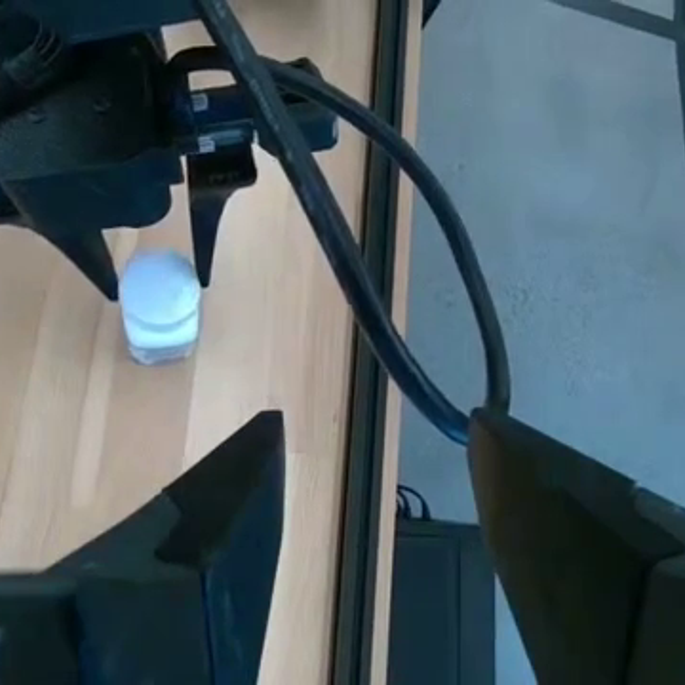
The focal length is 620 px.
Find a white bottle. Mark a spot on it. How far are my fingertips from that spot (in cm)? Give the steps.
Where the fingertips would meet: pixel (384, 440), depth ≈ 10.9 cm
White bottle: pixel (158, 284), depth ≈ 30.3 cm
Ahead = object depth - fingertip depth = 30.3 - 10.9 = 19.4 cm
Right of the fingertips ≈ -9.2 cm
Down from the fingertips ≈ -4.3 cm
Total distance = √(ahead² + right² + down²) = √(19.4² + (-9.2)² + (-4.3)²) = 21.9 cm
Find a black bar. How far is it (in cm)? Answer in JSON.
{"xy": [379, 236], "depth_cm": 42.5}
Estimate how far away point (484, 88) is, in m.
1.51
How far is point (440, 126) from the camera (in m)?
1.46
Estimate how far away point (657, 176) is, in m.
1.61
